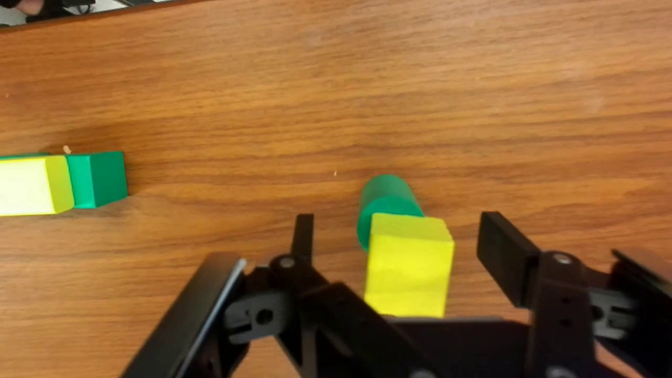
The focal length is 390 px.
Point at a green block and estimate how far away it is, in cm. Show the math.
Position in the image: (96, 168)
Endpoints: (71, 182), (125, 175)
Span in the image = sqrt((125 - 71)^2 + (182 - 175)^2) = 54 px
Actual span: about 3.0 cm
Depth = focal length * actual span / span in the image = 390 * 3.0 / 54 = 21.7 cm
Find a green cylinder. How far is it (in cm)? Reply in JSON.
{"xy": [388, 197], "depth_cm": 17.3}
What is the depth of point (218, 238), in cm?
24.0
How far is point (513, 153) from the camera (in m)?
0.218
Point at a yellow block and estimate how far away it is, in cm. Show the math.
Position in the image: (411, 244)
Endpoints: (368, 262), (450, 270)
Span in the image = sqrt((450 - 368)^2 + (270 - 262)^2) = 82 px
Actual span: about 3.0 cm
Depth = focal length * actual span / span in the image = 390 * 3.0 / 82 = 14.3 cm
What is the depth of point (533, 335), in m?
0.081
